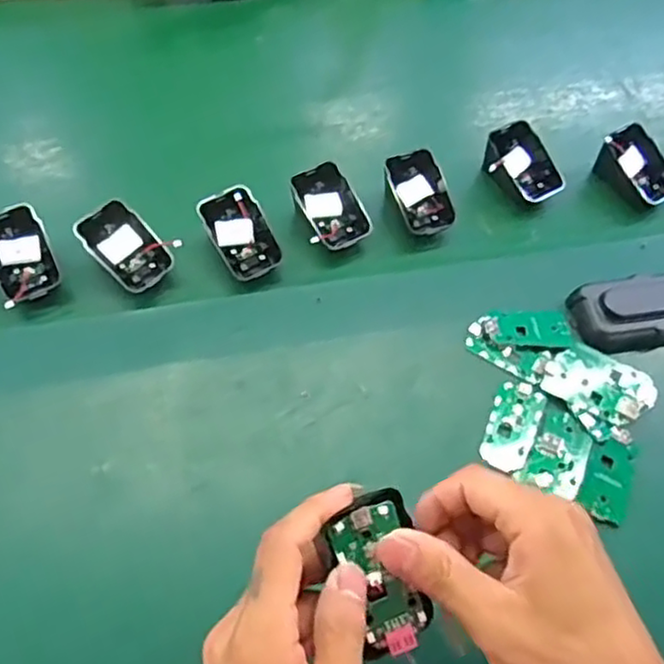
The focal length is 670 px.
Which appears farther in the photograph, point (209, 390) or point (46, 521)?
point (209, 390)

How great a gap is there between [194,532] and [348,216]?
25.9 centimetres

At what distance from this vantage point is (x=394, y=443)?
459 mm

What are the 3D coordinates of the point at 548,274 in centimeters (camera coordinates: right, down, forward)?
(16.9, -4.6, 53.0)

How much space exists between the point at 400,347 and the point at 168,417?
0.169 meters

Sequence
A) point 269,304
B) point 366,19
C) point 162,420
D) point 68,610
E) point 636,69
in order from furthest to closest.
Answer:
point 366,19
point 636,69
point 269,304
point 162,420
point 68,610

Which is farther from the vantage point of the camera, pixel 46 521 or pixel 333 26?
pixel 333 26

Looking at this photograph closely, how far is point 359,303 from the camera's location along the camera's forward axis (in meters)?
0.504

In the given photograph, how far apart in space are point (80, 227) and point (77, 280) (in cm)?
6.1

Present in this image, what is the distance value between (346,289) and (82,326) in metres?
0.200

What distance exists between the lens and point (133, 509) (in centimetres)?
43.0

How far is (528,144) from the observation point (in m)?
0.567

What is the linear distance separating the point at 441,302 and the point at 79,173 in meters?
0.637

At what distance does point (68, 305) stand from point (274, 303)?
0.159m

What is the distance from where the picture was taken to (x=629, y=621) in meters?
0.284

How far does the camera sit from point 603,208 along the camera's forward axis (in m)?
0.579

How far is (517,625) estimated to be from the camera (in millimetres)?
281

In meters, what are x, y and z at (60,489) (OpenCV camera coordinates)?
(-0.173, 0.100, 0.430)

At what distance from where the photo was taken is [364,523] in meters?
0.309

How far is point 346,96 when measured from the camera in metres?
0.840

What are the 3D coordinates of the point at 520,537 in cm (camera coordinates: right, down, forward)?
(8.0, 8.7, 29.2)

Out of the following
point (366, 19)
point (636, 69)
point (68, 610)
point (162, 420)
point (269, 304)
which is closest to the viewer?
point (68, 610)
